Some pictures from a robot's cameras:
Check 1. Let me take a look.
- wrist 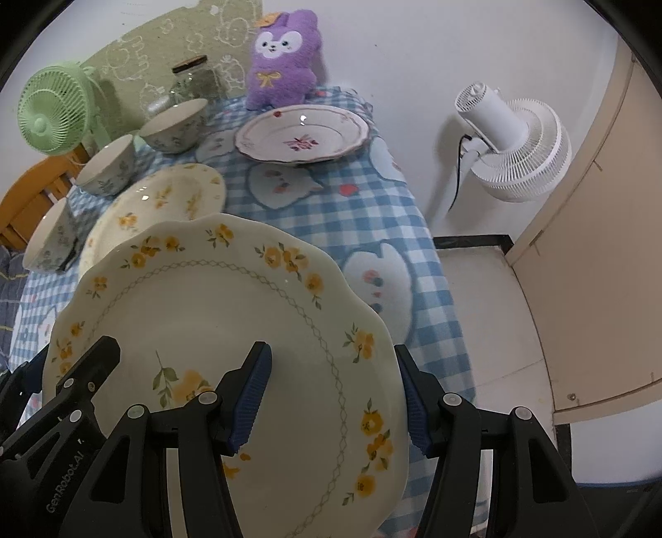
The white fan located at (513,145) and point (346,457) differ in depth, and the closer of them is point (346,457).
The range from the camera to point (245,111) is 40.0 cm.
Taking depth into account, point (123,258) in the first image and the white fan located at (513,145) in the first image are 65.1 cm apart.
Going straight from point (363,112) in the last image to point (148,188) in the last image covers 36.9 cm.
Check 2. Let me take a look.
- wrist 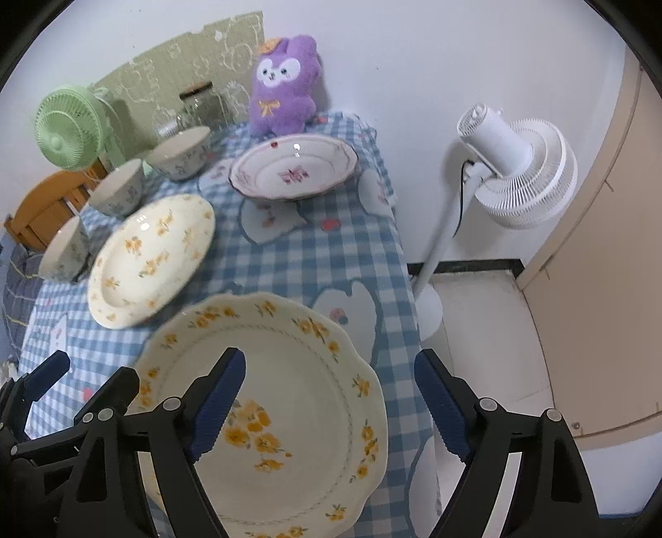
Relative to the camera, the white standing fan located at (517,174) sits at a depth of 38.6 cm.
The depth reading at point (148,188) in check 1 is 25.9 cm.
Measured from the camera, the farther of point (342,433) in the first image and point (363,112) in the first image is point (363,112) in the first image.
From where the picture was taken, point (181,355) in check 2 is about 19.4 cm away.
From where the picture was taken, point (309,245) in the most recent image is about 27.7 cm away.
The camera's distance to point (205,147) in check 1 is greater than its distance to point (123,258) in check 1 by 21.5 cm.
